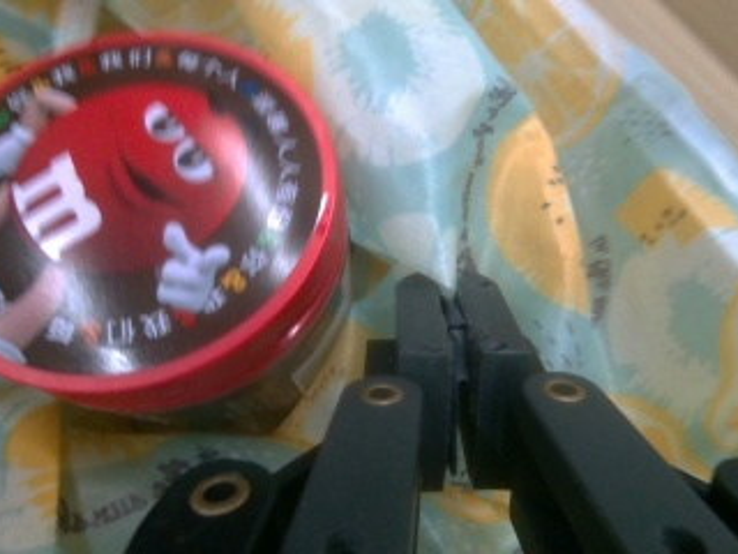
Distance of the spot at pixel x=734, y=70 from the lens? 0.182m
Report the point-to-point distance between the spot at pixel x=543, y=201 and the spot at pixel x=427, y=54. 0.040m
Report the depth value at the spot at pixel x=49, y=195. 0.076m
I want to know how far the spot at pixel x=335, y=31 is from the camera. 0.102m
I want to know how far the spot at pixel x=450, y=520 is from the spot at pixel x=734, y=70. 0.197m
